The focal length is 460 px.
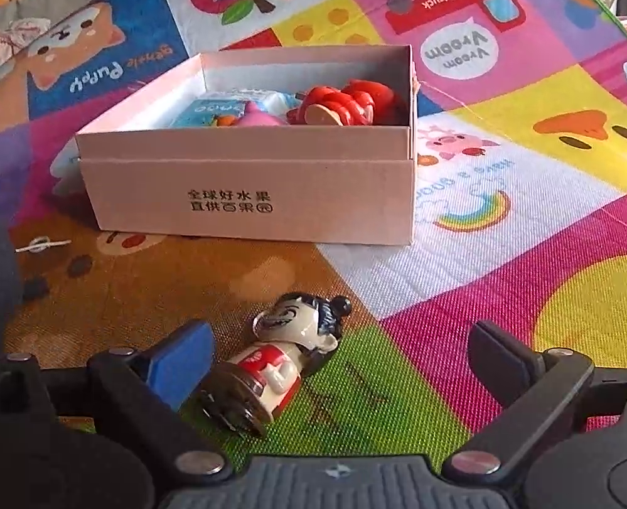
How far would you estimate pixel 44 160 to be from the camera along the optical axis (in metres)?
0.402

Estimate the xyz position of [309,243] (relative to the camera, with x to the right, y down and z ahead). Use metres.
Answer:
(-0.002, -0.006, 0.257)

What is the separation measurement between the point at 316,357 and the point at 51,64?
19.46 inches

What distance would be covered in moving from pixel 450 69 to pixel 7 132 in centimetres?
47.9

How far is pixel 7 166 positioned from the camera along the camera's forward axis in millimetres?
396

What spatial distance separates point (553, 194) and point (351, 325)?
0.161 meters

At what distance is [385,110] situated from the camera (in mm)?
269

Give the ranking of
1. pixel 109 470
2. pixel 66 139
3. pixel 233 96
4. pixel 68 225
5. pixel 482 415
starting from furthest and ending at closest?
pixel 66 139 → pixel 233 96 → pixel 68 225 → pixel 482 415 → pixel 109 470

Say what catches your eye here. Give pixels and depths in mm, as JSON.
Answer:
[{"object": "small figurine keychain", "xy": [288, 356], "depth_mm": 166}]

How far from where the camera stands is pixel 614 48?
433 millimetres

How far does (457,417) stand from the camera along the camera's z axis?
162mm

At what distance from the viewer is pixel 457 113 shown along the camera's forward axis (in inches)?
15.78

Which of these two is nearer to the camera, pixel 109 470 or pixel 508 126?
pixel 109 470

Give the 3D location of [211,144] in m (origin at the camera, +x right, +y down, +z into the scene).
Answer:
(-0.053, -0.056, 0.234)

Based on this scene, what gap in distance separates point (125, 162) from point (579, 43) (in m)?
0.494

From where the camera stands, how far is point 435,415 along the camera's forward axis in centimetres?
16.4

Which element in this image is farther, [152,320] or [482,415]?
[152,320]

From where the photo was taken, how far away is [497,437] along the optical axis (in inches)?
2.55
